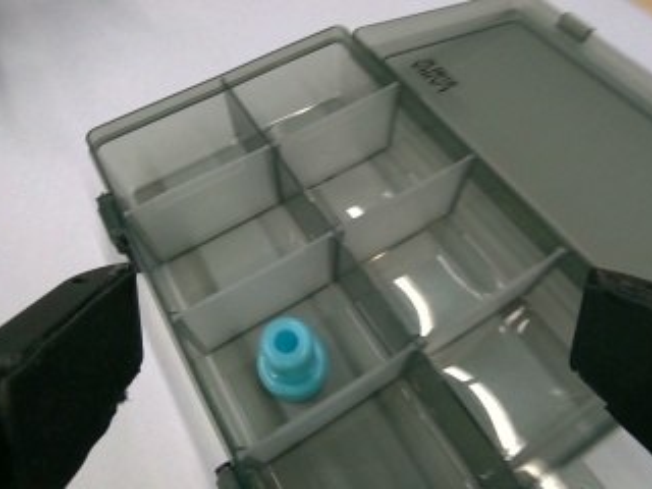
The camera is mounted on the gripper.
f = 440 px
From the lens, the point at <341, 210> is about 213 millimeters away.
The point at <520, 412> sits 167 millimeters from the camera.
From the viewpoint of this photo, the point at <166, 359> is 180 millimeters away.
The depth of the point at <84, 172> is 229 millimeters.
